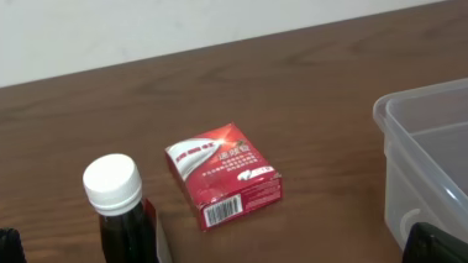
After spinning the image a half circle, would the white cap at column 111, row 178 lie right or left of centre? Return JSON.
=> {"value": "right"}
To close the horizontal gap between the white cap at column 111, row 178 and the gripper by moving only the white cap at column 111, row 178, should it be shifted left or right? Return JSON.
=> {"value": "right"}
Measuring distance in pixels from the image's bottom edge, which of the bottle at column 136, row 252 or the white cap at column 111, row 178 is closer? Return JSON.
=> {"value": "the bottle"}
